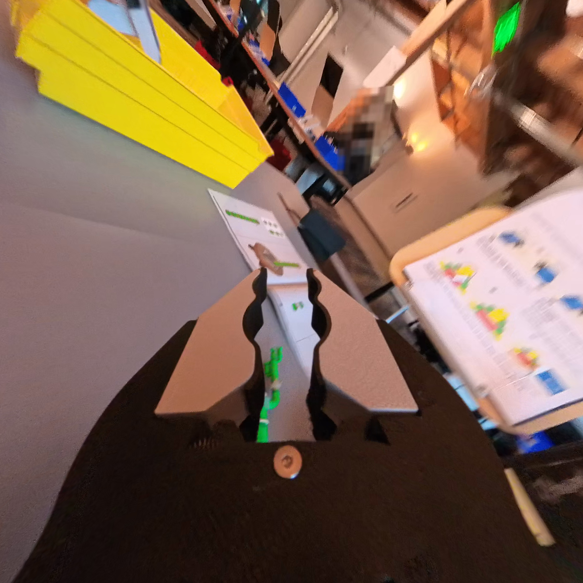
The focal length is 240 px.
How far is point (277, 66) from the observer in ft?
12.284

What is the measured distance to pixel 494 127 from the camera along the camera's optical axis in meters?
4.464

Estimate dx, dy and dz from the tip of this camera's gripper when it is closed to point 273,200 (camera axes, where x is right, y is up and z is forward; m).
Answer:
(-0.042, 0.210, 0.449)

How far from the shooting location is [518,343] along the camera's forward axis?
14.93 inches

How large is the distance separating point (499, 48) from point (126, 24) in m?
4.742

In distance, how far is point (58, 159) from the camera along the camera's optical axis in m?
0.231

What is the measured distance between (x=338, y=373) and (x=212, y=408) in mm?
36

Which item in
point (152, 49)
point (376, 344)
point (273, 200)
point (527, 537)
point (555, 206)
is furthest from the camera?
point (273, 200)

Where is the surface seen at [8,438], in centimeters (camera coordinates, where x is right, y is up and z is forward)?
(-14.1, -7.3, 12.2)

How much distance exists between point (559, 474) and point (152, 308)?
45.9cm

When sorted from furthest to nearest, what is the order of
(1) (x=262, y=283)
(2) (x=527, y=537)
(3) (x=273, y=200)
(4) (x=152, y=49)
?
(3) (x=273, y=200), (4) (x=152, y=49), (1) (x=262, y=283), (2) (x=527, y=537)

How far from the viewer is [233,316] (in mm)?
95

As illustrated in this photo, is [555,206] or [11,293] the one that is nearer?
[11,293]

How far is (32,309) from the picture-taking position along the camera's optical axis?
0.157 metres

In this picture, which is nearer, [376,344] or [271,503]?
[271,503]

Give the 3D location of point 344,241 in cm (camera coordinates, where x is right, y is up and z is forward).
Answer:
(14.0, 13.2, 64.6)

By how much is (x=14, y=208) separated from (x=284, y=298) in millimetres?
270

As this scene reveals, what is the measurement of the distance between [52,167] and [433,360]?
105.41 inches

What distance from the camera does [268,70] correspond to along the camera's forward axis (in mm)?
2919

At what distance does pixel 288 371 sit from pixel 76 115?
0.385 meters

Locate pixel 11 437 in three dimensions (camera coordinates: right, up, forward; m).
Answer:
(-0.141, -0.073, 0.123)

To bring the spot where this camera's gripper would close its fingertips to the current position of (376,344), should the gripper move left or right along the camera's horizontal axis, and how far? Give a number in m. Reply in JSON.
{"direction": "right", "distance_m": 0.030}

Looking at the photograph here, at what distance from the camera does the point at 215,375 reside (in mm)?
73

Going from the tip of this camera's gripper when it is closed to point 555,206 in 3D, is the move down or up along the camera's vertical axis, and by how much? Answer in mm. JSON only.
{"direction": "up", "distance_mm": 134}

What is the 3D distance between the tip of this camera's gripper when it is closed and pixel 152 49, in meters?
0.365

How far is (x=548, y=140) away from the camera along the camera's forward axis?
324.8cm

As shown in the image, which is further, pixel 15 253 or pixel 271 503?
pixel 15 253
